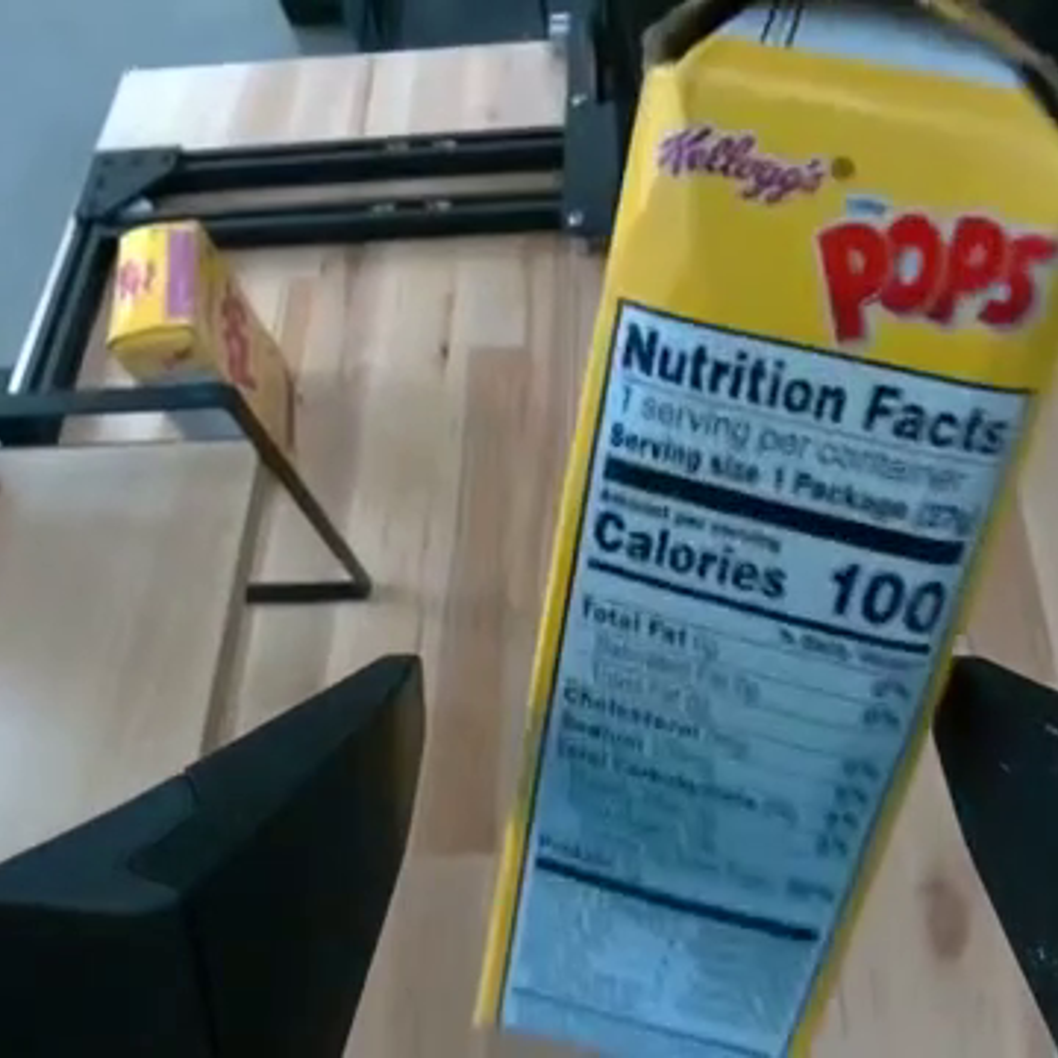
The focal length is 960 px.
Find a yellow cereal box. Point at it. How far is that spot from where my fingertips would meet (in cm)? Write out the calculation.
Where the fingertips would meet: at (694, 703), depth ≈ 11.0 cm
Yellow cereal box: at (877, 171), depth ≈ 7.4 cm
Forward = object depth − fingertip depth = 7.4 − 11.0 = -3.6 cm
Right of the fingertips ≈ 1.1 cm
Down from the fingertips ≈ -4.7 cm
Distance = √(forward² + right² + down²) = √((-3.6)² + 1.1² + (-4.7)²) = 6.0 cm
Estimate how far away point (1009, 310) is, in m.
0.075
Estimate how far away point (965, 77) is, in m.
0.072
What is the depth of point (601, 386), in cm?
8.7
